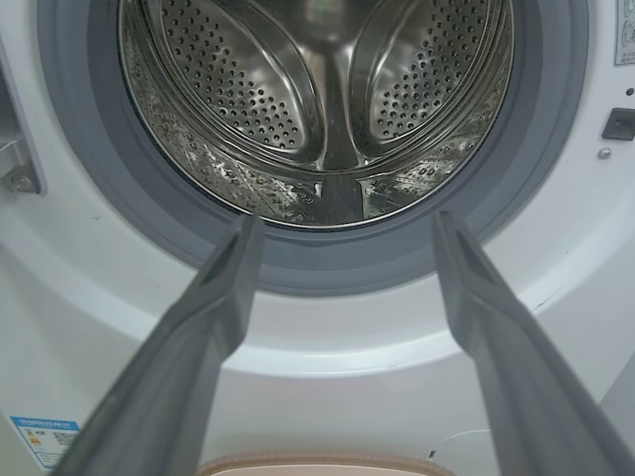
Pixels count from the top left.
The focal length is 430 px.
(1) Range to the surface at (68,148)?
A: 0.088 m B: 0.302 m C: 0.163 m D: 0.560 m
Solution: B: 0.302 m
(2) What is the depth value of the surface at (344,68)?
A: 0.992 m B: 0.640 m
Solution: B: 0.640 m
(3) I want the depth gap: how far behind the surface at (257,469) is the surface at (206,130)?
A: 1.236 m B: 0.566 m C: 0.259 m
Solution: C: 0.259 m
